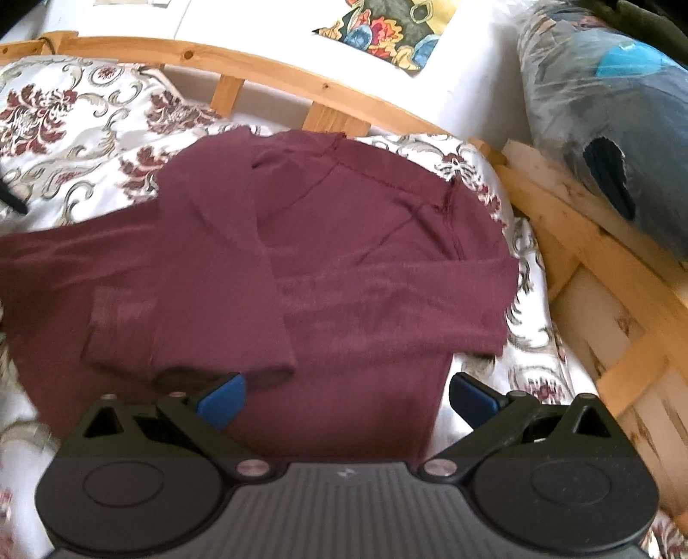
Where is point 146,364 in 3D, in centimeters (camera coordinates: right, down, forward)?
(-11.6, 3.6, 15.6)

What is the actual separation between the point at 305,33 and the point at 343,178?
38.9 cm

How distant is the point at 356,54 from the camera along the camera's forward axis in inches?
19.76

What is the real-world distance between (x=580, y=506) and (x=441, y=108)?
0.713 metres

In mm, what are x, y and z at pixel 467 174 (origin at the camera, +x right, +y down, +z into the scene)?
(175, -188, 424)

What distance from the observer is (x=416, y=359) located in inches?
8.71

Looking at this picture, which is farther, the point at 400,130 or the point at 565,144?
the point at 400,130

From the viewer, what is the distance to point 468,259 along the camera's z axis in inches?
13.83

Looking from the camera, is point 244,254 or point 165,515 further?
point 244,254

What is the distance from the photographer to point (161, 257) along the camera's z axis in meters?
0.237

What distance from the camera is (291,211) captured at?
1.128ft

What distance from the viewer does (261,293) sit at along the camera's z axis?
9.21 inches

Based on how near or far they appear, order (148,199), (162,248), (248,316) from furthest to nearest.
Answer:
1. (148,199)
2. (162,248)
3. (248,316)

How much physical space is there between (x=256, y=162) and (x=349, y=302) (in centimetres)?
23.5

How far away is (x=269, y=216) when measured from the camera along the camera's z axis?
0.330m

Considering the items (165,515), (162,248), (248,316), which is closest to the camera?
(165,515)

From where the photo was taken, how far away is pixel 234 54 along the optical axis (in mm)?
431

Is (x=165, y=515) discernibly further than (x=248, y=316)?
No

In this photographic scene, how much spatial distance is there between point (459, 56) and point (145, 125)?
0.625 meters

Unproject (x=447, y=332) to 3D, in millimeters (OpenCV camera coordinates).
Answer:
(76, 23, 240)

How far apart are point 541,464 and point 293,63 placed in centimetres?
69.8

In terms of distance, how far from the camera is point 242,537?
37 millimetres

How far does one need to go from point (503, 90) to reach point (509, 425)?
745mm
